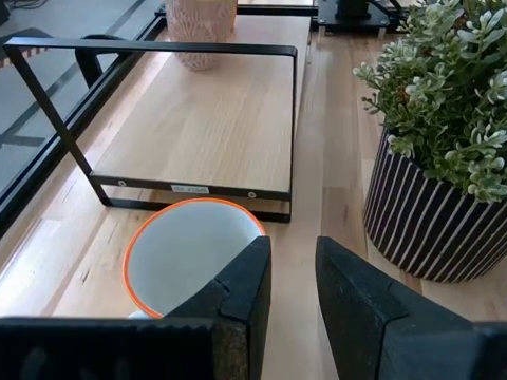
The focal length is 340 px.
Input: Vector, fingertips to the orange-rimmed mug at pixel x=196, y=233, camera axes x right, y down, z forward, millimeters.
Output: (-59, 10, 132)
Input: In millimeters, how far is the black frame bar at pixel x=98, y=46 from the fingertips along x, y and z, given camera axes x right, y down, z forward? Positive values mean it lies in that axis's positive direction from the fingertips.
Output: (-126, -120, 126)
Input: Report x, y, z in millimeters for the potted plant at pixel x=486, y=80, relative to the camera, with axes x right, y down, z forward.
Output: (118, -60, 182)
